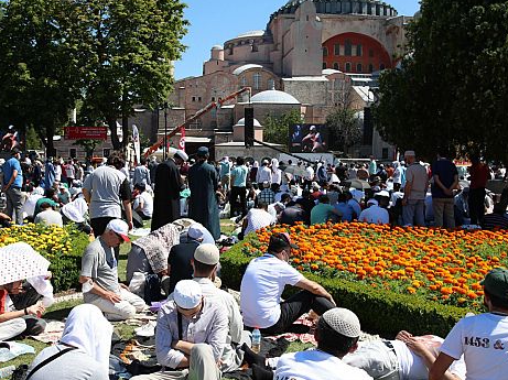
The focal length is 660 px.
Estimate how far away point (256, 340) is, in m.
5.797
